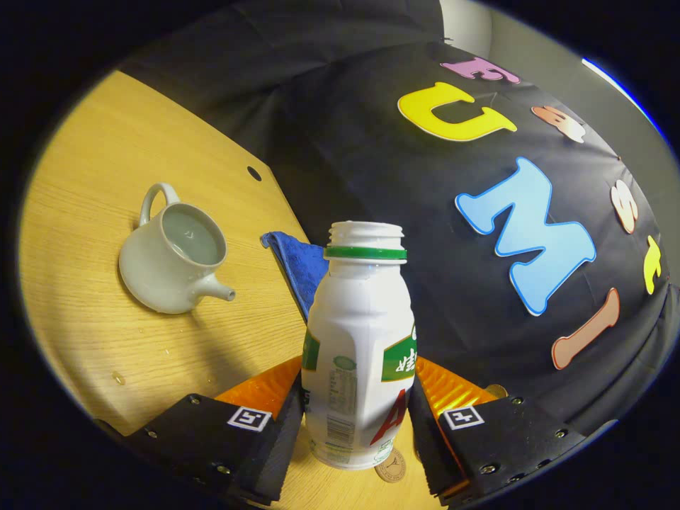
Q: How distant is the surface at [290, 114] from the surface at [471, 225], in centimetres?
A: 66.8 cm
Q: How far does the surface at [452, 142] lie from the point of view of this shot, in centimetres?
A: 43.8 cm
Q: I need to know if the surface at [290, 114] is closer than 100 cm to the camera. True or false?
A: True
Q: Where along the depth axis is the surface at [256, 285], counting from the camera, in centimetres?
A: 32.0 cm
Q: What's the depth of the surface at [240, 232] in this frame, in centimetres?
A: 37.0 cm
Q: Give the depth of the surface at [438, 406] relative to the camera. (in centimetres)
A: 7.0 cm
